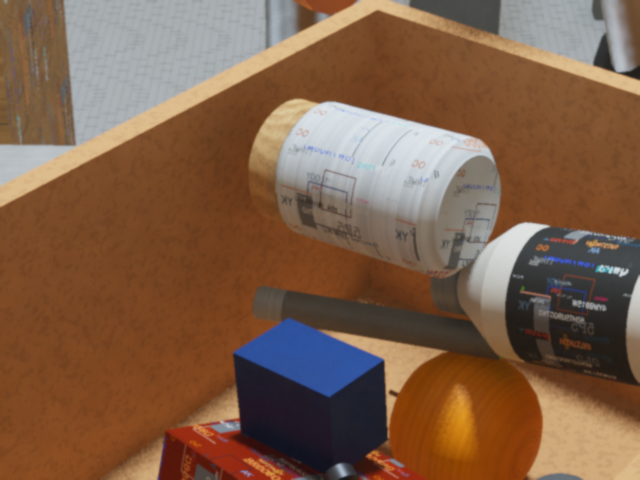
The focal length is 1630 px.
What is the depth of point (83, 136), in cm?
293.0
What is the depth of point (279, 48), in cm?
77.7
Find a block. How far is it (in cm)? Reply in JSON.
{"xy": [311, 396], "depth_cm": 62.1}
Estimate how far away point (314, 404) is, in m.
0.622
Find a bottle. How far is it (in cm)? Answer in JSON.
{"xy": [554, 300], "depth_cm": 66.0}
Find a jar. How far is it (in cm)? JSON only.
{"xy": [376, 185], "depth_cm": 67.6}
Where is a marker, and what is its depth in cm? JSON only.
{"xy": [372, 321], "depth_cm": 73.1}
